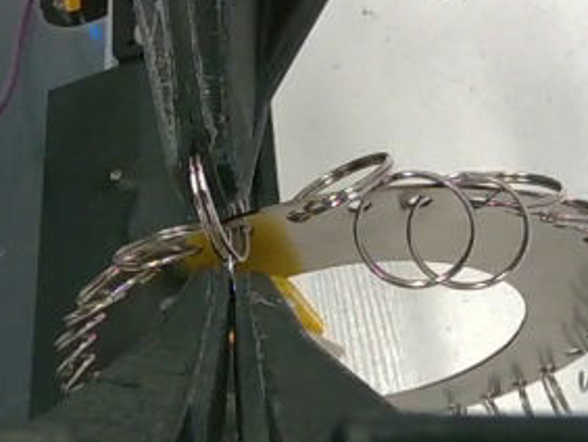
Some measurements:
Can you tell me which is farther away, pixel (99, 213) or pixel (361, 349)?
pixel (99, 213)
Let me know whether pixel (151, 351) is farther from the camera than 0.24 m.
no
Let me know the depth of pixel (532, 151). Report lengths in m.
0.411 m
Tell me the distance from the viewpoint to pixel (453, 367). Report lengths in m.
0.382 m
